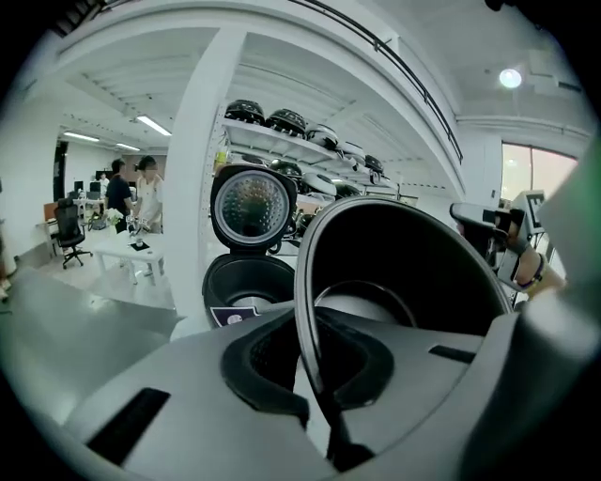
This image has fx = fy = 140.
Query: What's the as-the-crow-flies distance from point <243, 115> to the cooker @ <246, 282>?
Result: Just about 1.049 m.
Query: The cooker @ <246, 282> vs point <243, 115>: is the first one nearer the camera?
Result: Yep
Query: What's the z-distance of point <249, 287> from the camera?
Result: Point <249, 287> sits about 0.434 m away.
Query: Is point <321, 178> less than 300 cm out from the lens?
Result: Yep
